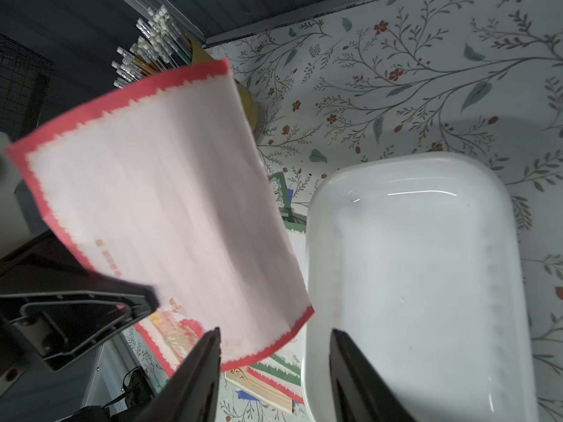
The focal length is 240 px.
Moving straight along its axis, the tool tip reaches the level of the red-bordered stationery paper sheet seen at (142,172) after 4.3 centimetres.
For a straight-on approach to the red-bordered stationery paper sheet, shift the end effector 6.3 centimetres left and 5.3 centimetres up.
